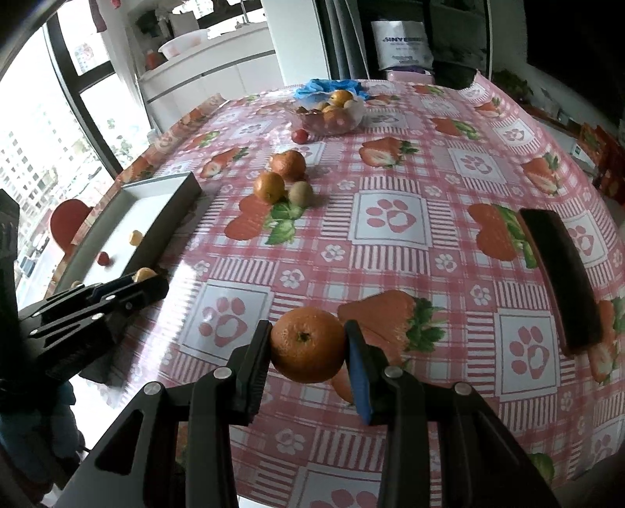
Query: Which side of the photo, bottom or top, should a crop start from so that the kiwi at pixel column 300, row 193 disappears before the small orange fruit at pixel column 307, row 339?
Result: Top.
Query: Cropping in from just one edge, from which edge, top or bottom, would the small orange fruit at pixel column 307, row 339 survive longer than the kiwi?
Result: Top.
Query: With only the camera's flash as light, would the kiwi receive more flash light than the small orange fruit at pixel column 307, row 339?
Result: No.
